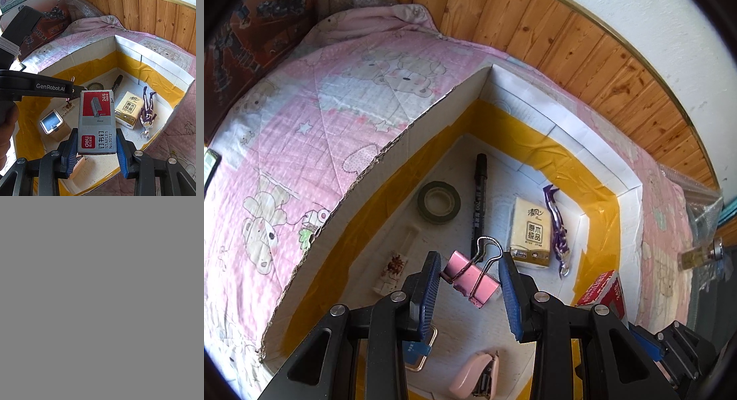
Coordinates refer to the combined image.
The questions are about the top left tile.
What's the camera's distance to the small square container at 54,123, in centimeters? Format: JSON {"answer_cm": 21.7}
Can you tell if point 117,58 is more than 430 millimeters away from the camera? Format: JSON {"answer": false}
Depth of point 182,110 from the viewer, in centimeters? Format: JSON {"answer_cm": 23.5}
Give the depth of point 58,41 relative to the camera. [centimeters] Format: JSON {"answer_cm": 56.3}
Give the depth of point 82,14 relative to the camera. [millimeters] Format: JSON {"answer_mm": 566}
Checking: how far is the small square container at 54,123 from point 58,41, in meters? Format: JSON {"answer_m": 0.523}
